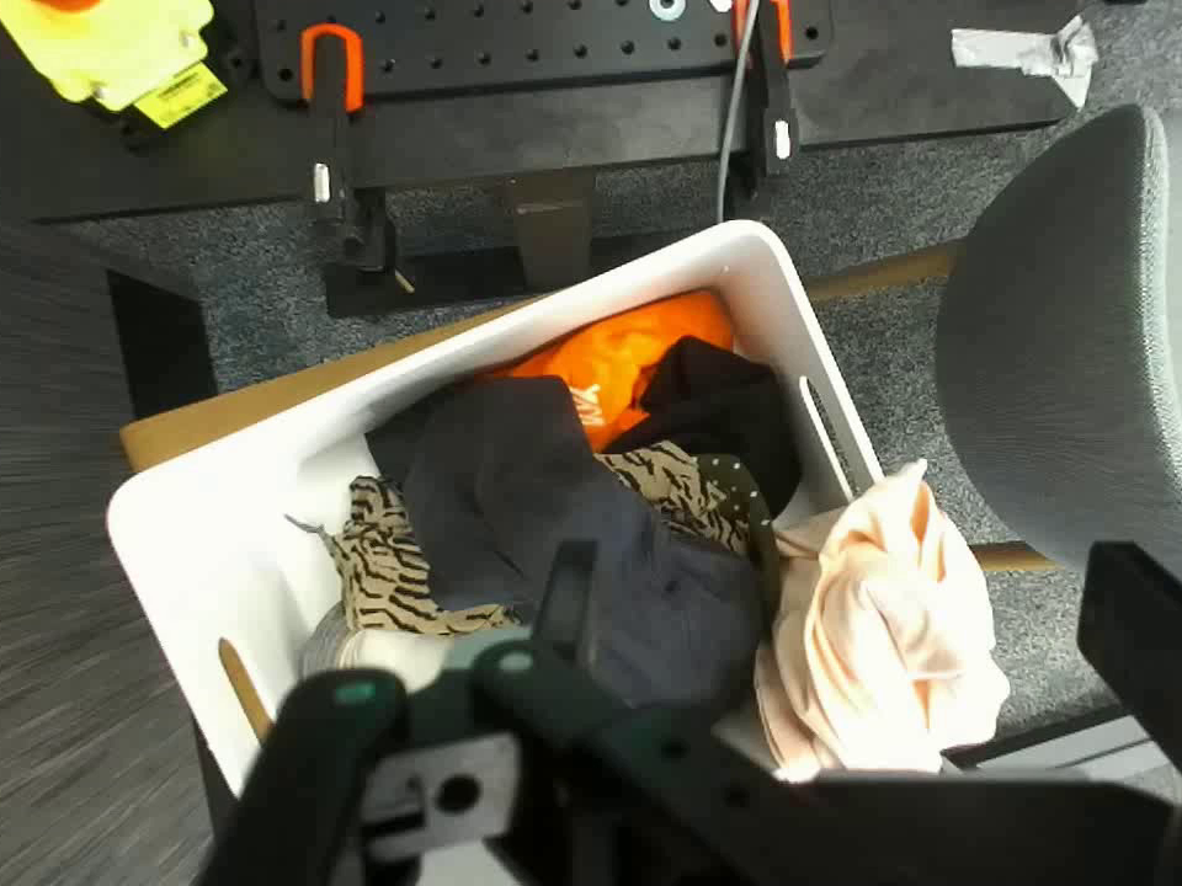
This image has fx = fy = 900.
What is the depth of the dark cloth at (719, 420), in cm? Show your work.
Actual span ≈ 10.6 cm
Edges: (644, 392), (794, 448)
Span in pixels = sqrt((794 - 644)^2 + (448 - 392)^2) = 160 px
Distance = focal length * actual span / span in pixels = 900 * 10.6 / 160 = 59.6 cm
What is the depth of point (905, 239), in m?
1.293
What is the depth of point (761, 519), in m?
0.567
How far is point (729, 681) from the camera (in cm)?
54.3
